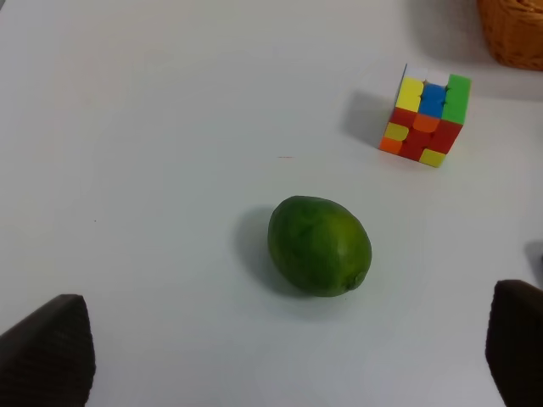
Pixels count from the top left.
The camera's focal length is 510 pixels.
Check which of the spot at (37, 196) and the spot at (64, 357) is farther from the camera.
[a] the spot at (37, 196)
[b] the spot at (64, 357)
a
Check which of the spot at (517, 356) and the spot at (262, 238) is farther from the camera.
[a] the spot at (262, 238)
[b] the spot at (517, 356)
a
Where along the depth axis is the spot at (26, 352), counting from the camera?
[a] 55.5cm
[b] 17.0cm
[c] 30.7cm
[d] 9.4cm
d
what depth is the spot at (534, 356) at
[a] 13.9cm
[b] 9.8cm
b
